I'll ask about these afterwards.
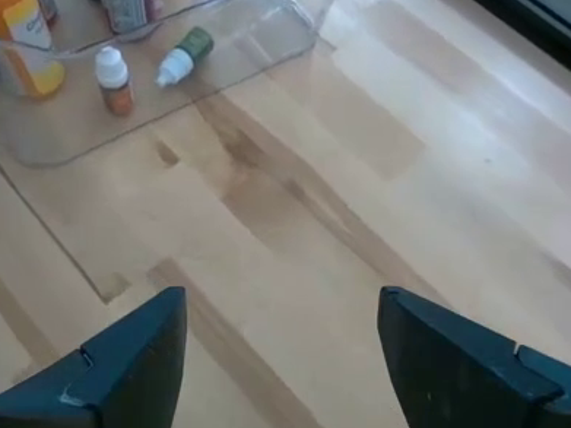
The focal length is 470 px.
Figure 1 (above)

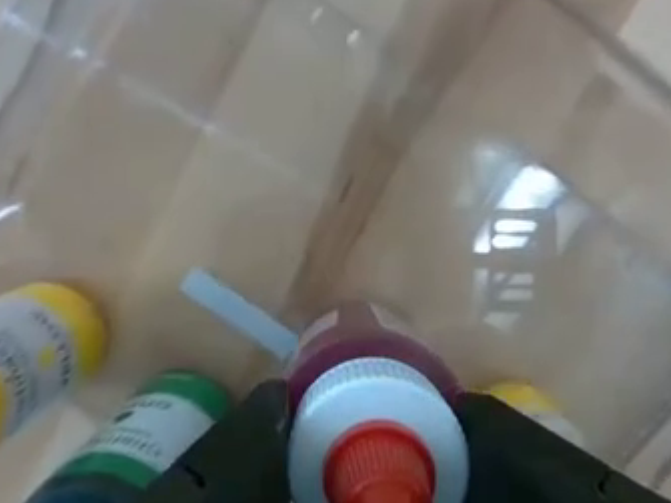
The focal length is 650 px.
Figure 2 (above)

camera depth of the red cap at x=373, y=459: 0.085 meters.
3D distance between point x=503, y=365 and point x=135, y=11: 0.155 meters.
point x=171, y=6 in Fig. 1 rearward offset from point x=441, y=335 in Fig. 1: 0.264 meters.
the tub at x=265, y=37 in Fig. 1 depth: 0.343 meters.
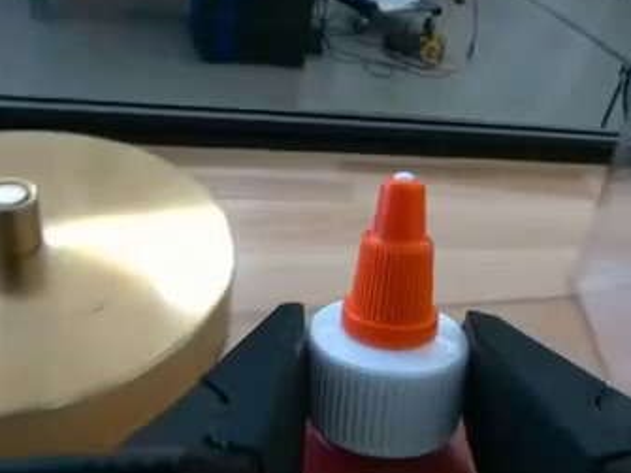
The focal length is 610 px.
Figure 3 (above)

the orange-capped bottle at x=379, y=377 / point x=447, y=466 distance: 0.021 meters.
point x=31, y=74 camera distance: 2.180 meters.
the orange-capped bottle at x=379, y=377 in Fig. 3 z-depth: 0.089 meters.
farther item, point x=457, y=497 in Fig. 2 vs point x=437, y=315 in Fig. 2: Point x=437, y=315 in Fig. 2.
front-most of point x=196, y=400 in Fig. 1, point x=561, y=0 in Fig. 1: Point x=196, y=400 in Fig. 1.
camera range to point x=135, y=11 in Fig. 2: 0.196 meters.
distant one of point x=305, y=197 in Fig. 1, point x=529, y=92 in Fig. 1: Point x=529, y=92 in Fig. 1.
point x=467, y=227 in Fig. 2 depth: 0.198 meters.
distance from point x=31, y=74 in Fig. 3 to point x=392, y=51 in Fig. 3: 1.633 meters.
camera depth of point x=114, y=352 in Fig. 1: 0.071 meters.
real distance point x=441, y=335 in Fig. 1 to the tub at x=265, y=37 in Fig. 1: 0.303 meters.
